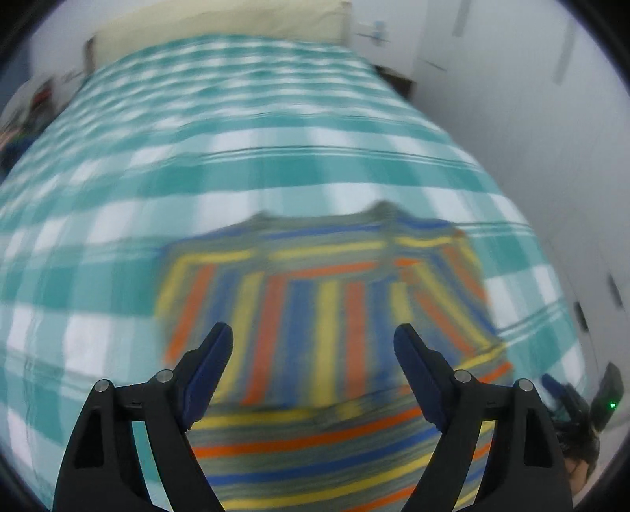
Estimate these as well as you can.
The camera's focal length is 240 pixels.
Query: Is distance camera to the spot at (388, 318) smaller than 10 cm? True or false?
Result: False
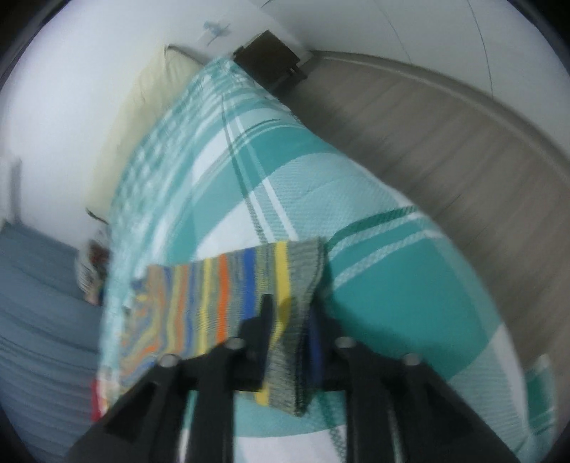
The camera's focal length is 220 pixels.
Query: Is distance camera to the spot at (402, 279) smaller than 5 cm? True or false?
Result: False
